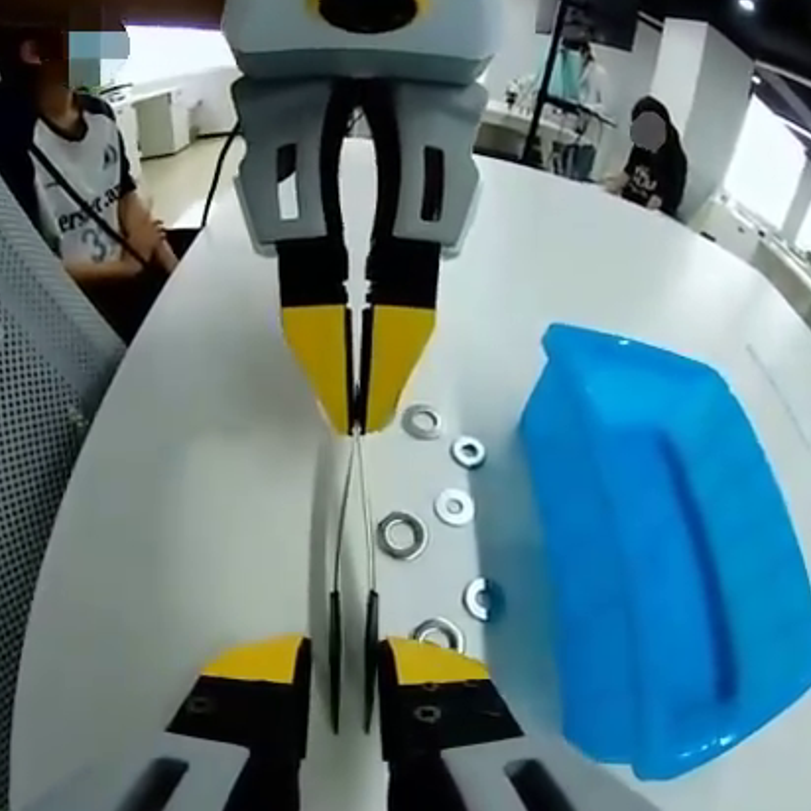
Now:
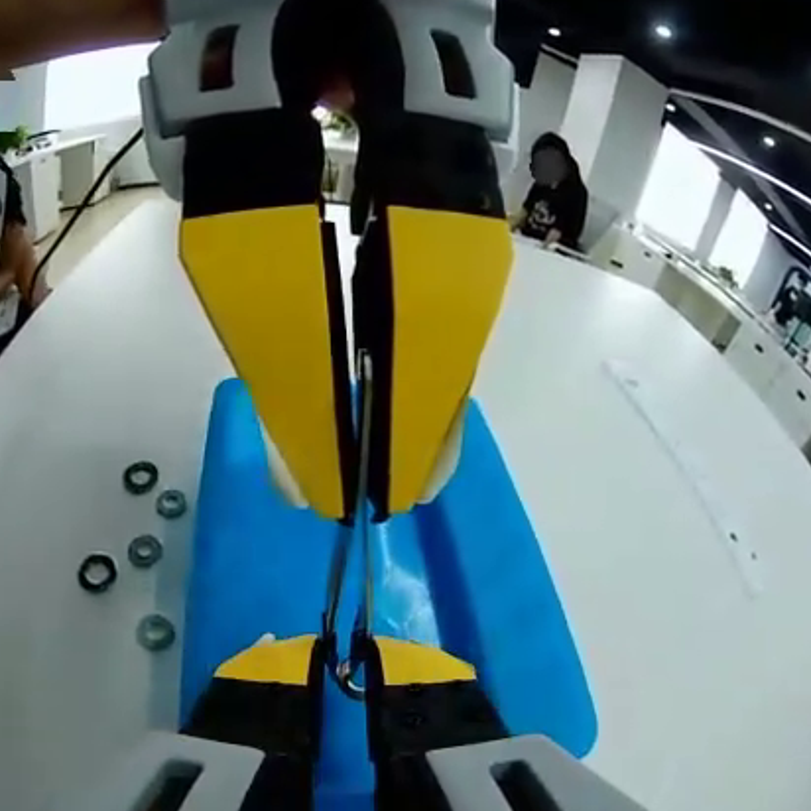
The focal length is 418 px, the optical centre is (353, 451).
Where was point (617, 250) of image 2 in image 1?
[708, 222]
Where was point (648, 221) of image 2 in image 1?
[739, 196]
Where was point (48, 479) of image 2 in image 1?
[296, 419]
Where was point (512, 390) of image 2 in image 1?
hidden
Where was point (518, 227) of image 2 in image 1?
[618, 190]
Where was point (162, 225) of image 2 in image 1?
hidden
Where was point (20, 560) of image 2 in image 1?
[280, 522]
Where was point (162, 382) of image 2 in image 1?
hidden
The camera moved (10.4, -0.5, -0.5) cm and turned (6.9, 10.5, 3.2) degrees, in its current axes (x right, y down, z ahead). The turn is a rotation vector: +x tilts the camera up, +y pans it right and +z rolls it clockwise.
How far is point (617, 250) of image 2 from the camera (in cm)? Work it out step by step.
Same point in image 1: (708, 222)
Lens distortion: too large to triangulate
Estimated depth ≈ 262.9 cm
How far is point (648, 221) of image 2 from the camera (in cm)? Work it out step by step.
Same point in image 1: (739, 196)
Lens distortion: too large to triangulate
Estimated depth ≈ 331.5 cm
